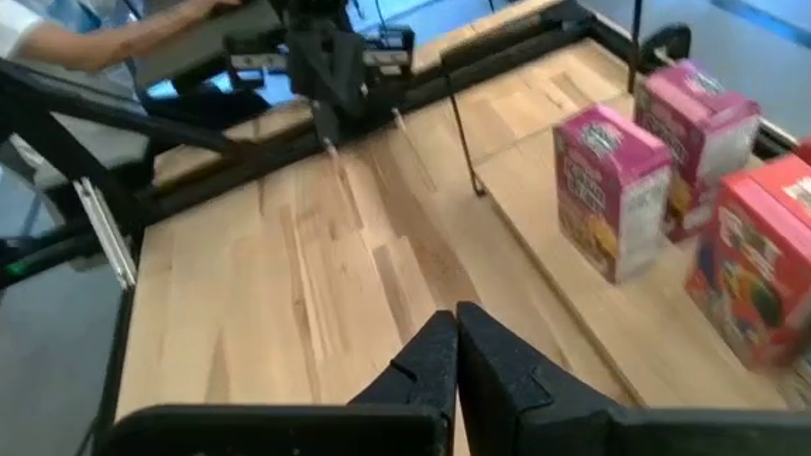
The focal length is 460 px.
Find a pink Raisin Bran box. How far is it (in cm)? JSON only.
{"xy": [614, 163], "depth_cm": 29.3}
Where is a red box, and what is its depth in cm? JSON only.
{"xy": [770, 283], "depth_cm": 25.4}
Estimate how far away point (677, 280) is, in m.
0.36
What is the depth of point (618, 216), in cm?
31.2
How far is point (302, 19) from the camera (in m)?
0.44
